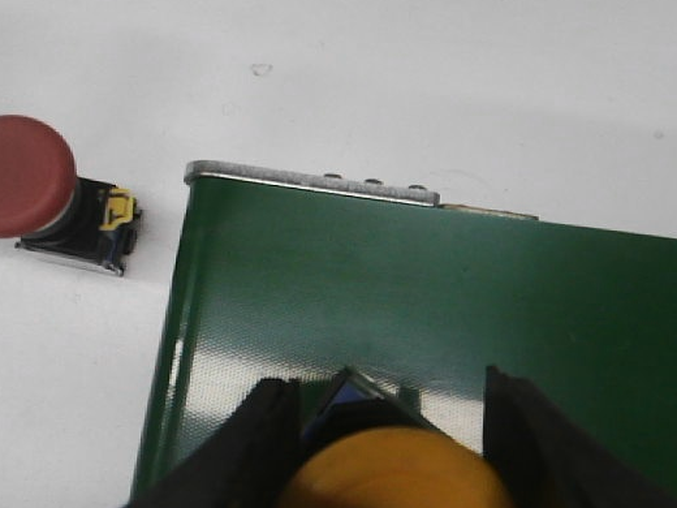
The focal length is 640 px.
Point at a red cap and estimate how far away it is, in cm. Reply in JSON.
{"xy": [25, 179], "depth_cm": 19.1}
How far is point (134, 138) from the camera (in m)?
0.273
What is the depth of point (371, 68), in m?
0.290
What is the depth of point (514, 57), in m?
0.298
